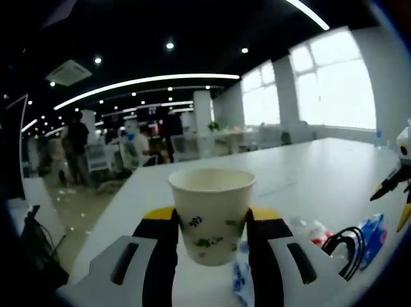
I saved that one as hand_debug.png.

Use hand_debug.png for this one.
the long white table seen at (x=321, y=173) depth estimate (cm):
46
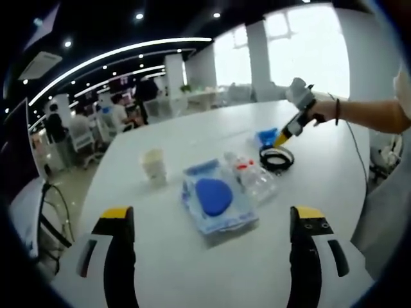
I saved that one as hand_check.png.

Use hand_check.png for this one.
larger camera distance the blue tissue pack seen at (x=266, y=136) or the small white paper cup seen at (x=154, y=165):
blue tissue pack
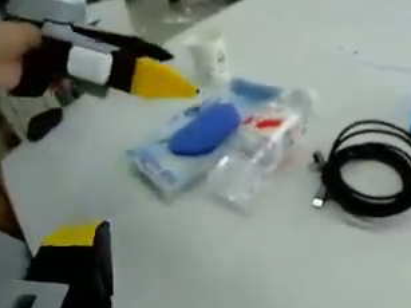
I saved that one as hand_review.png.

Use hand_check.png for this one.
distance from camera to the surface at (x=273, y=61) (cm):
216
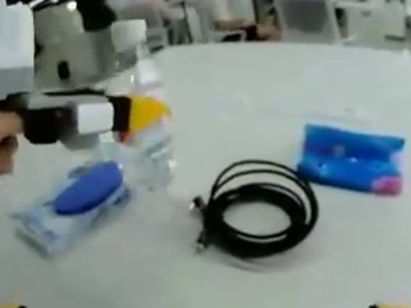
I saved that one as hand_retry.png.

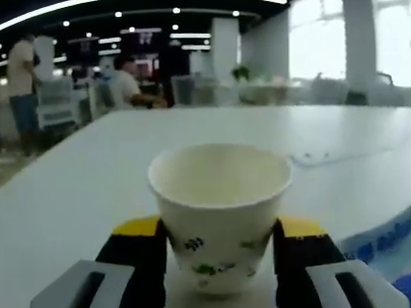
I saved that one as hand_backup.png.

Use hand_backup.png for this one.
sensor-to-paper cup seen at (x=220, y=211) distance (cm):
8
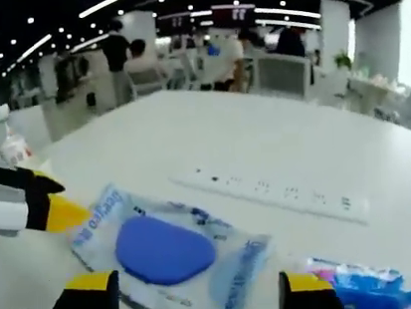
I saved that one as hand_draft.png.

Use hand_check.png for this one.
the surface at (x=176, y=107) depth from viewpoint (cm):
277
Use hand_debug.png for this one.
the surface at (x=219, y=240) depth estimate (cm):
8
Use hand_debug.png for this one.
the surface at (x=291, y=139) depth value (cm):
128
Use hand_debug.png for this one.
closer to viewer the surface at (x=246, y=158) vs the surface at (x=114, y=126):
surface at (x=246, y=158)
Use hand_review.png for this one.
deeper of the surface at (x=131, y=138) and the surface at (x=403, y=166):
surface at (x=131, y=138)
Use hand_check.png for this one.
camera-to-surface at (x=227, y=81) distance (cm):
385
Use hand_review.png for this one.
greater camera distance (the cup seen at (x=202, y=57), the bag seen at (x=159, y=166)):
cup
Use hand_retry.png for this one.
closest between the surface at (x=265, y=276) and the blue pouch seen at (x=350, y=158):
surface at (x=265, y=276)
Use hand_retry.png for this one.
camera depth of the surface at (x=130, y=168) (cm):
28
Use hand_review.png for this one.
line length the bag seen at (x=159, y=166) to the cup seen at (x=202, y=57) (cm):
21
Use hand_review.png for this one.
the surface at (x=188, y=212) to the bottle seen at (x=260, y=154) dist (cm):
10
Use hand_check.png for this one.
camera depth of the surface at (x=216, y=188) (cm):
30
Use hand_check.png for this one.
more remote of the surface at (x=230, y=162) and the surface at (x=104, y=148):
surface at (x=104, y=148)
